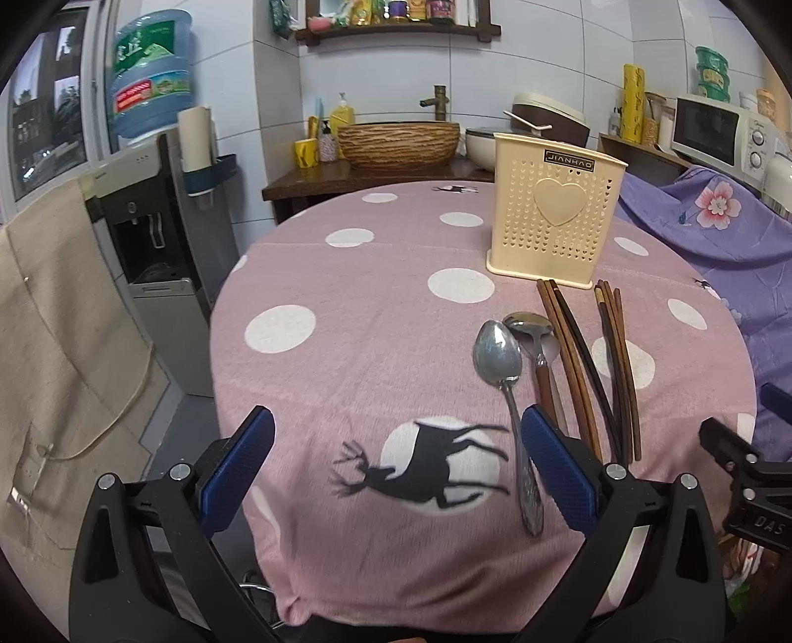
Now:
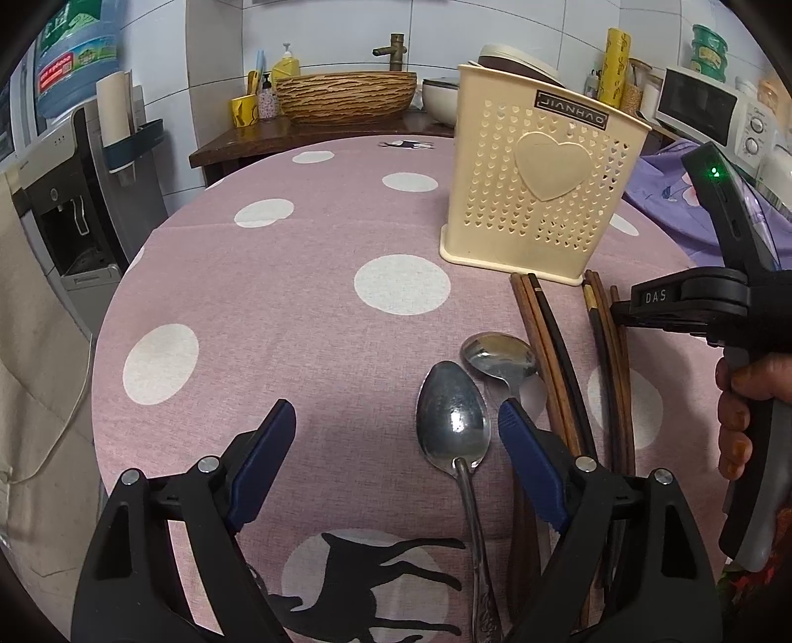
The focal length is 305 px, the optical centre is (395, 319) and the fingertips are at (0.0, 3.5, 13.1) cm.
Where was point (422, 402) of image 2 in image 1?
[477, 345]
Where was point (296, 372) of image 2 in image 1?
[393, 331]
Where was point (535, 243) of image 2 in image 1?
[553, 257]
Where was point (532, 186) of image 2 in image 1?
[547, 216]
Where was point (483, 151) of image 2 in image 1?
[513, 194]
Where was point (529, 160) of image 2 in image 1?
[544, 198]
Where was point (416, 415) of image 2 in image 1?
[474, 355]
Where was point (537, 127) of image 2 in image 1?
[547, 175]
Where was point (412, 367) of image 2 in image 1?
[470, 330]
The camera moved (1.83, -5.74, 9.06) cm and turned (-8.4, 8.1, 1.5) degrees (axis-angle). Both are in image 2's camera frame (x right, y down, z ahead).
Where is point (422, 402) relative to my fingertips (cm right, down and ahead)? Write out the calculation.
In image 1: (477, 345)
Lens distortion: small
With the camera's turn undone = (477, 345) rotated by (8.4, -8.1, -1.5) degrees = (432, 298)
Parallax in y = 298 - 402 = -104 px
Pixels from centre = 298 - 319 = -21 px
Depth = (focal length * move down - pixels from centre * move ahead) / parallax = (305 * (-5.74) - (-21) * 9.06) / (-104) = (-1750.7 - (-190.26)) / (-104) = -1560.44 / (-104) = 15.0 cm
Right of the camera = (x - centre x) * depth / focal length = (422 - 395) * 15.0 / 305 = 1.3 cm
Down from the camera = (y - centre y) * depth / focal length = (402 - 319) * 15.0 / 305 = 4.1 cm
Offset = (right, down, depth) - fingertips = (1.3, 4.1, 15.0) - (0.0, 3.5, 13.1) = (1.3, 0.6, 1.9) cm
Would closing now pinch that exact spot? no
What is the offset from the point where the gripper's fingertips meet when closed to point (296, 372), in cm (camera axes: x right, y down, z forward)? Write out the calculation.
In image 1: (393, 331)
Lens distortion: small
With the camera's turn undone = (393, 331) rotated by (8.4, -8.1, -1.5) degrees = (349, 287)
Parallax in y = 287 - 372 = -85 px
Pixels from centre = 287 - 319 = -32 px
Depth = (focal length * move down - pixels from centre * move ahead) / parallax = (305 * (-5.74) - (-32) * 9.06) / (-85) = (-1750.7 - (-289.92)) / (-85) = -1460.78 / (-85) = 17.2 cm
Right of the camera ≈ -5.9 cm
Down from the camera ≈ 3.1 cm
Offset = (right, down, depth) - fingertips = (-5.9, 3.1, 17.2) - (0.0, 3.5, 13.1) = (-5.9, -0.4, 4.1) cm
Would closing now pinch that exact spot? no
